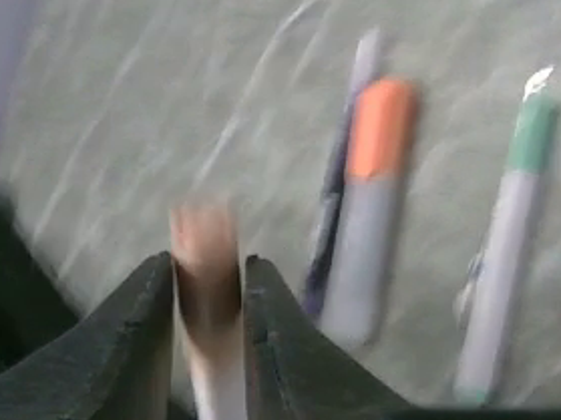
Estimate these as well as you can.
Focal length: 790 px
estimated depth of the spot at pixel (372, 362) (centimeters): 35.7
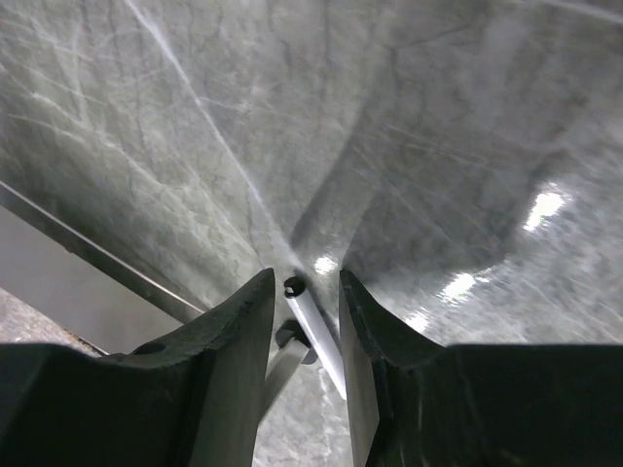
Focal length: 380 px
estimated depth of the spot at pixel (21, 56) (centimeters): 16.4
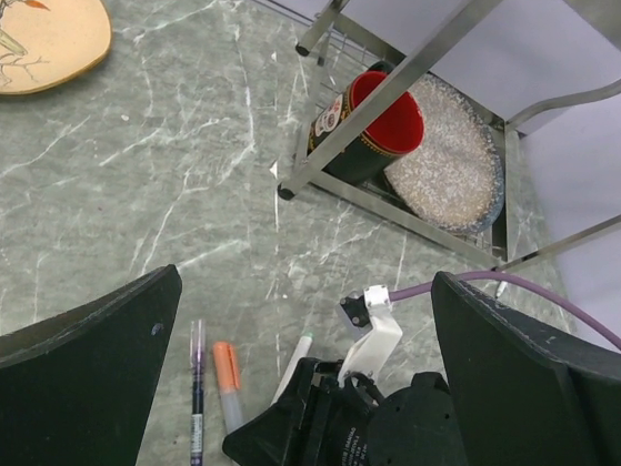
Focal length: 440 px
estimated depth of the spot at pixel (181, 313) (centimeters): 41.5
